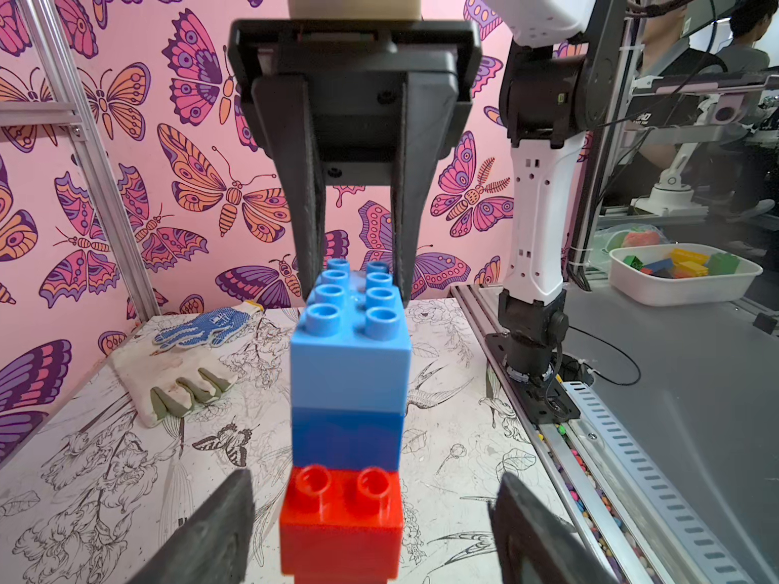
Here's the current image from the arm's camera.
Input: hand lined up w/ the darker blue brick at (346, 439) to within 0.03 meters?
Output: Yep.
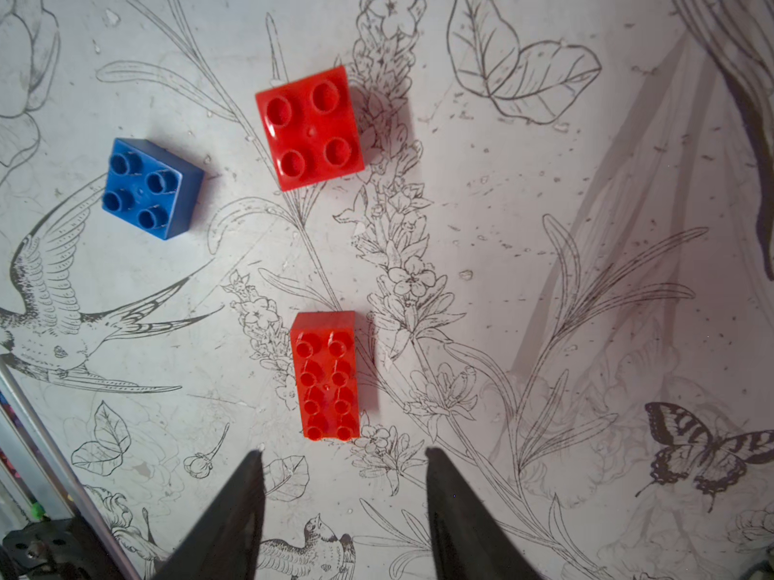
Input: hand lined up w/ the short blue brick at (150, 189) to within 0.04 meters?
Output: Nope.
